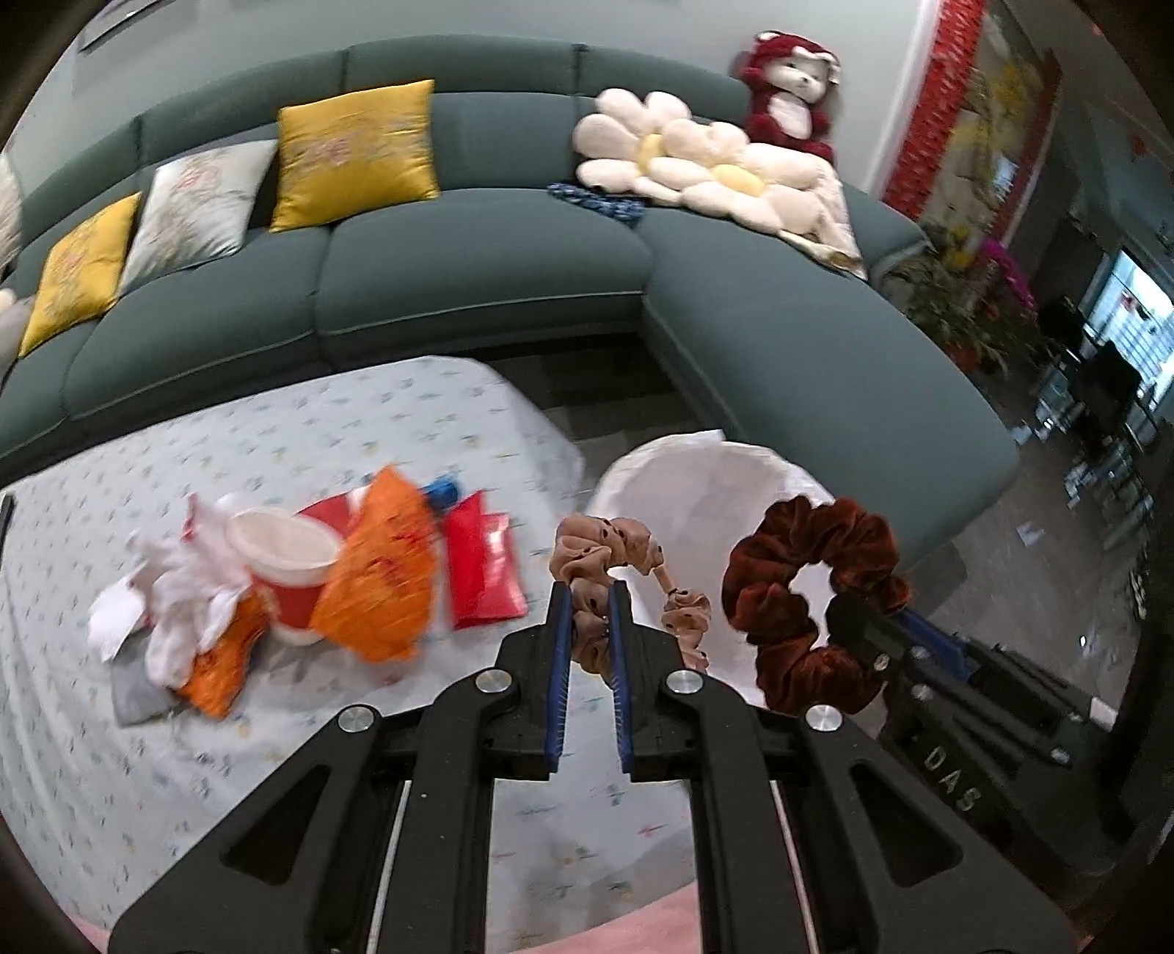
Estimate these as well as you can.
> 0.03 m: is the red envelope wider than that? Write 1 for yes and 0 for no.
1
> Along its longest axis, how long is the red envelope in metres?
~0.093 m
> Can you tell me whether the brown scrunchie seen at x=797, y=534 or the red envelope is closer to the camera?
The brown scrunchie
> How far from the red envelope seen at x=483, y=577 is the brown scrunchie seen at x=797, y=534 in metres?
~0.217 m
